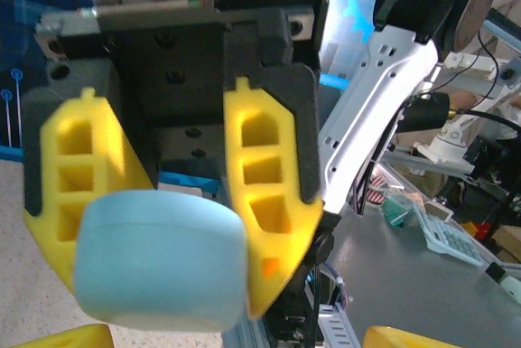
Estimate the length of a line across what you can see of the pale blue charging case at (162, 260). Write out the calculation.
True size ≈ 3.7 cm
Edge pixels: (74, 257), (247, 263)
Apparent size = √((247 − 74)² + (263 − 257)²) = 173 px
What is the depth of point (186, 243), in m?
0.069
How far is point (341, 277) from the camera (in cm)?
51.5
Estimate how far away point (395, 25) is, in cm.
34.4
